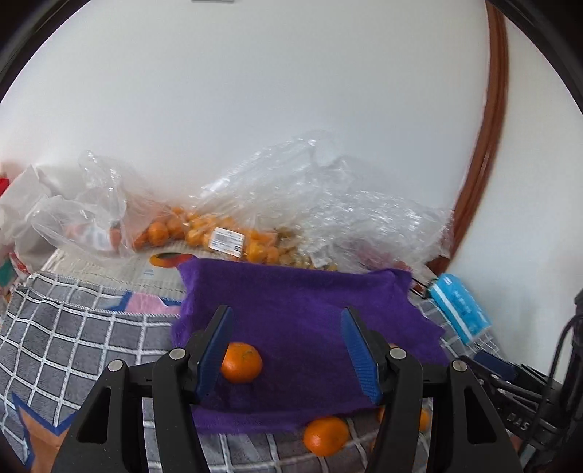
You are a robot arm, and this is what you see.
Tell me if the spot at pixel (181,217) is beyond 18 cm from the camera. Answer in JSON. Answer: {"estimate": true}
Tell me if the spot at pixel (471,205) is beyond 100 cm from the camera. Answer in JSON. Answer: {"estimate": false}
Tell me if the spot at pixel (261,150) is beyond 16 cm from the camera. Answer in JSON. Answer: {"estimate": true}
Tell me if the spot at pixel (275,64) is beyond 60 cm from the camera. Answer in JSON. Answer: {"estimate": false}
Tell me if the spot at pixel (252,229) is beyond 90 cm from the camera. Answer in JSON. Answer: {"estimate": false}
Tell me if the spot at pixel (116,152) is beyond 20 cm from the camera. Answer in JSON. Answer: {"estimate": true}
